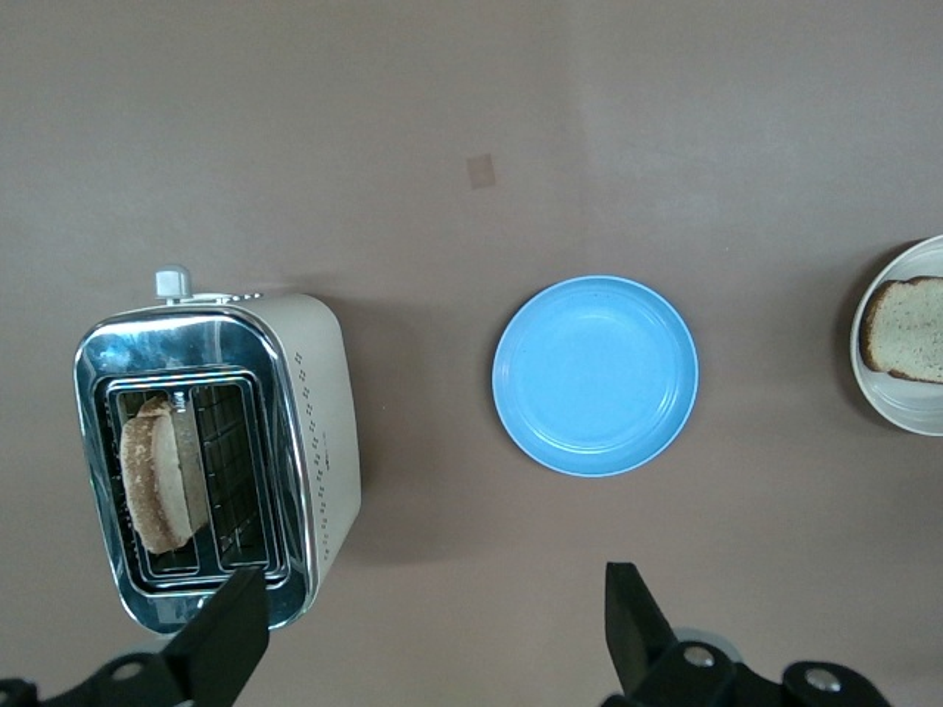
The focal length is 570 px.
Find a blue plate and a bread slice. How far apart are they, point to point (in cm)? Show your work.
Blue plate: at (594, 376), depth ≈ 56.7 cm
Bread slice: at (902, 323), depth ≈ 54.9 cm
Difference in the image plane ≈ 30.1 cm
Depth difference = 56.7 - 54.9 = 1.8 cm
Straight-line distance = √(difference in the image plane² + depth difference²) = √(30.1² + 1.8²) = 30.2 cm
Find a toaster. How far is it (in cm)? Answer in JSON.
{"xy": [251, 367], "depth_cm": 39.0}
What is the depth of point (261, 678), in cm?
63.6
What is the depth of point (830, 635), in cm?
62.2
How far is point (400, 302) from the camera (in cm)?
56.5
